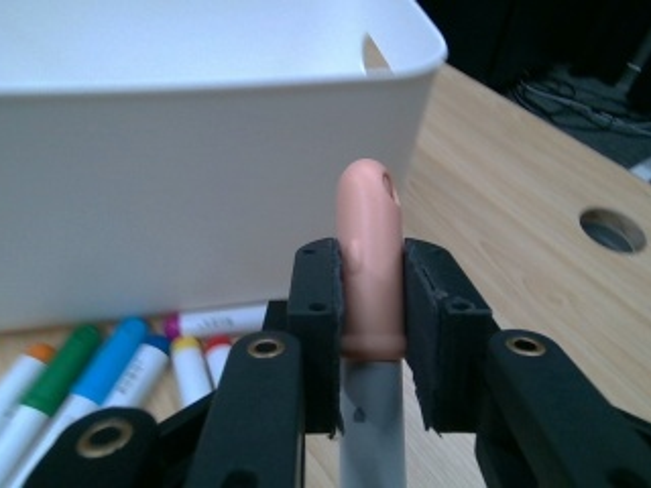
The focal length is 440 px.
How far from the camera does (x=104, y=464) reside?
5.2 cm

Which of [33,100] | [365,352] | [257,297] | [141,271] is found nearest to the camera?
[365,352]

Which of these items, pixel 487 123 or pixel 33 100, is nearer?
pixel 33 100

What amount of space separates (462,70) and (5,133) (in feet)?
5.662

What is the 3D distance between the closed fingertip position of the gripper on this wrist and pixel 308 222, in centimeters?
10.1

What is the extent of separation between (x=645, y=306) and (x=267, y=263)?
0.817ft

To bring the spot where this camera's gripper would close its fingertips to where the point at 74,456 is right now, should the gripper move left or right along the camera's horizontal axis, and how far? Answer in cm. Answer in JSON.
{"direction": "left", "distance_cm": 4.1}

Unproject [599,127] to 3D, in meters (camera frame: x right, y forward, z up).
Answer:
(1.072, 1.703, 0.459)

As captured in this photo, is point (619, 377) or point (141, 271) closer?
point (141, 271)

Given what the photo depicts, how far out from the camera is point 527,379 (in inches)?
2.38

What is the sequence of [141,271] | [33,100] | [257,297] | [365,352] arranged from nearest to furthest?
[365,352] → [33,100] → [141,271] → [257,297]

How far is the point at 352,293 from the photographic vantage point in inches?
3.82

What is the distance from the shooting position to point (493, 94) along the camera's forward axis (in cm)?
45.7

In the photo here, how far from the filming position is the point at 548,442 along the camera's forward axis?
50mm

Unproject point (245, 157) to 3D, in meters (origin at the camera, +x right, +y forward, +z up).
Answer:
(-0.031, 0.172, 0.033)

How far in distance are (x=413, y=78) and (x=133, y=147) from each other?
104 millimetres

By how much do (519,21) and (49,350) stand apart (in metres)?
1.718

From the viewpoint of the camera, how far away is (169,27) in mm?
295

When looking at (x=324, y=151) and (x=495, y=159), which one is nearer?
(x=324, y=151)

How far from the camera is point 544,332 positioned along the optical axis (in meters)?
0.265

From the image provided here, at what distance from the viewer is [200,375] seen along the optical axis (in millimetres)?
220

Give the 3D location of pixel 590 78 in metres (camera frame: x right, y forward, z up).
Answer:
(1.202, 1.967, 0.751)

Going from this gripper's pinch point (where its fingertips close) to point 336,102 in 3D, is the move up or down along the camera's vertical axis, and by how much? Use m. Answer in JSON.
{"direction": "up", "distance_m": 0.058}

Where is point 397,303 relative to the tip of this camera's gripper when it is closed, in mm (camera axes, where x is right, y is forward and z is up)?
(5, -16, -6)

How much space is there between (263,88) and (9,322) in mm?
183

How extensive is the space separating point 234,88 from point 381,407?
11.1 centimetres

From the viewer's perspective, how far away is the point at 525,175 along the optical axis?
0.370 m
